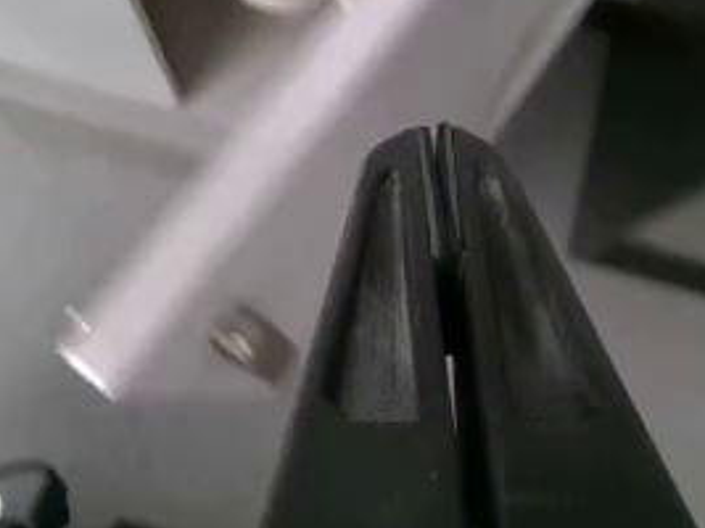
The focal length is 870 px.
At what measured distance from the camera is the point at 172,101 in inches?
33.91

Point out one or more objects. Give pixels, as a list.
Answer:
- open door (405, 22)

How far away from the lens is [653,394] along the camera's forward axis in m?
1.02

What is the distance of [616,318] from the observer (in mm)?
1040

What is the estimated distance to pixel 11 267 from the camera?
0.95m

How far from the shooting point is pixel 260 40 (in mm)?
846
